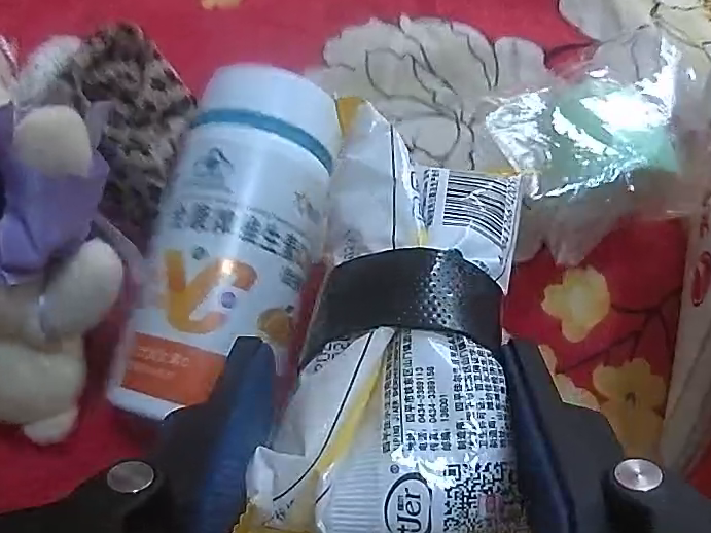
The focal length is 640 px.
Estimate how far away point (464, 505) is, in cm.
9.3
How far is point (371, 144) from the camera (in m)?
0.147
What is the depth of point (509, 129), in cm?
18.0
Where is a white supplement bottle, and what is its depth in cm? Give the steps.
Location: (240, 216)
Edge pixels: (156, 225), (307, 271)
Span in pixels = √((307 - 156)² + (271 - 225)²) = 158 px
True span ≈ 4.5 cm
Distance = focal length × true span / span in pixels = 640 × 4.5 / 158 = 18.2 cm
